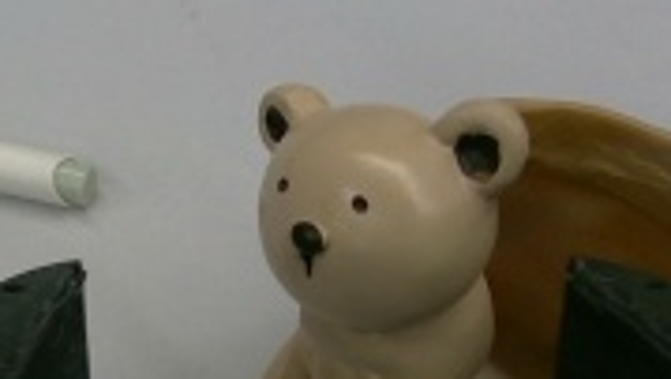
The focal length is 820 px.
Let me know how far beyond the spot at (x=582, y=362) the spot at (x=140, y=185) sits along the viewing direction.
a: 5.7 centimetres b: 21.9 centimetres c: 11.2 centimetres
c
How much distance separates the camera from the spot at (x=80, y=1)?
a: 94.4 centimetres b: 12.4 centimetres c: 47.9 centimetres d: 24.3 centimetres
d
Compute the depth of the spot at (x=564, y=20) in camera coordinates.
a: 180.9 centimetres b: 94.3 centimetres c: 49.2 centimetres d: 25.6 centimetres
d
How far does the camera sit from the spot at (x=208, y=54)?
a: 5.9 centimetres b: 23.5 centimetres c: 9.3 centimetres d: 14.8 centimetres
b
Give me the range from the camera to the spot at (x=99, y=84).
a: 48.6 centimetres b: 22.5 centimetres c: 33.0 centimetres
b
